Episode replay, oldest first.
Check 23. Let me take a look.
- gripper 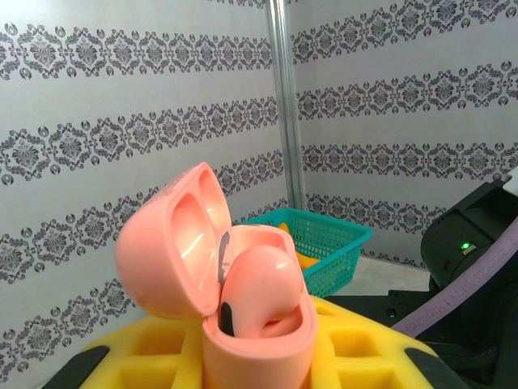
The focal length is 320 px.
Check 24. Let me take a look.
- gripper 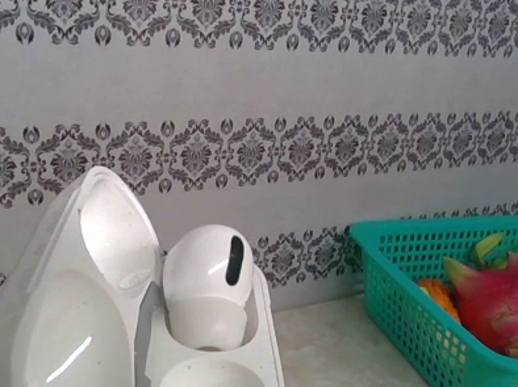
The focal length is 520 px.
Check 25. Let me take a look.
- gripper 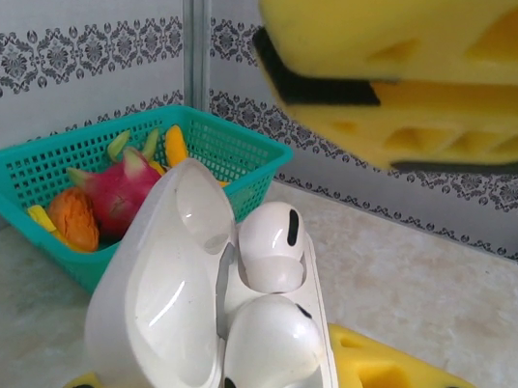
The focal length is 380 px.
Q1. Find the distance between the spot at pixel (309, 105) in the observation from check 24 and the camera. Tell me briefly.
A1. Somewhere near 53.8 centimeters.

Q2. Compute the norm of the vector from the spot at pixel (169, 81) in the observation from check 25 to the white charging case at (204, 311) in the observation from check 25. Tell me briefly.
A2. Approximately 71.5 centimeters.

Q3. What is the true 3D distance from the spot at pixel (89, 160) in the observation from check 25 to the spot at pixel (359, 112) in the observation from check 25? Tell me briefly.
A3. approx 57.4 centimeters

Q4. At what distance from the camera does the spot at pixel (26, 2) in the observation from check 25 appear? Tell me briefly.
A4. 46.0 centimeters.

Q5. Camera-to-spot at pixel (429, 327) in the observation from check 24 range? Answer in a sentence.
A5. It's about 50.3 centimeters away.

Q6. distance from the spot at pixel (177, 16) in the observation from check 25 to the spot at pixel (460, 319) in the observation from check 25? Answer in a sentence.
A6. They're about 65.5 centimeters apart.

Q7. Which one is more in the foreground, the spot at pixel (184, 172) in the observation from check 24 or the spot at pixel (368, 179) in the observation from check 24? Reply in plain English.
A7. The spot at pixel (184, 172) in the observation from check 24, by the look of it.

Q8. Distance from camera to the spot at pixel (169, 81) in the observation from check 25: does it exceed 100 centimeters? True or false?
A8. false

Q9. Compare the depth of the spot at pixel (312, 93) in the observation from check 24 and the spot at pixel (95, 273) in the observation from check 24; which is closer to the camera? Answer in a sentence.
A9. That would be the spot at pixel (95, 273) in the observation from check 24.

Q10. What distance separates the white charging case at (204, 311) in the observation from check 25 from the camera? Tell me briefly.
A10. Around 6.7 centimeters.

